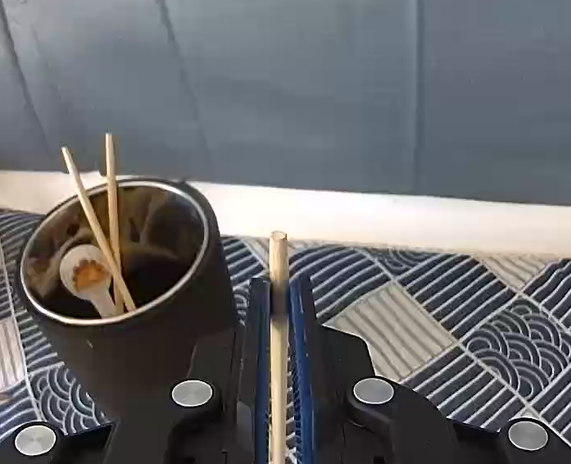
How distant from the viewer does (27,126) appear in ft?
1.713

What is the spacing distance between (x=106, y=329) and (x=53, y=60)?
1.180 feet

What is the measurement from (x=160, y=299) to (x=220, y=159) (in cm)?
29.8

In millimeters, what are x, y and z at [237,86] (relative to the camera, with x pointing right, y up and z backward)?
(-42, 125, -422)

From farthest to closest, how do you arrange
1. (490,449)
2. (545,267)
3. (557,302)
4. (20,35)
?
(20,35)
(545,267)
(557,302)
(490,449)

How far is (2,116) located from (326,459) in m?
0.591

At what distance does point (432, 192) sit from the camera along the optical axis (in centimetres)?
45.5

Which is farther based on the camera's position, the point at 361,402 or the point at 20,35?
the point at 20,35

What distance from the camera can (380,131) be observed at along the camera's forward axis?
0.421m

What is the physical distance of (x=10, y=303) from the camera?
16.53 inches

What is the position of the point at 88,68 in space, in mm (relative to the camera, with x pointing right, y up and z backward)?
(-191, 155, -444)

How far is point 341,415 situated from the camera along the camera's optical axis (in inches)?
3.11

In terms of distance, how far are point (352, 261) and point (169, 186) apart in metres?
0.202

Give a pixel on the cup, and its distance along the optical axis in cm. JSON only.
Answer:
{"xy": [138, 288], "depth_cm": 30.0}

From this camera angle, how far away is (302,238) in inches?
18.08

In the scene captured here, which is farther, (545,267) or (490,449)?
(545,267)

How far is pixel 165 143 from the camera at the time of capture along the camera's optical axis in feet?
1.606

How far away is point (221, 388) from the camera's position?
0.085 meters
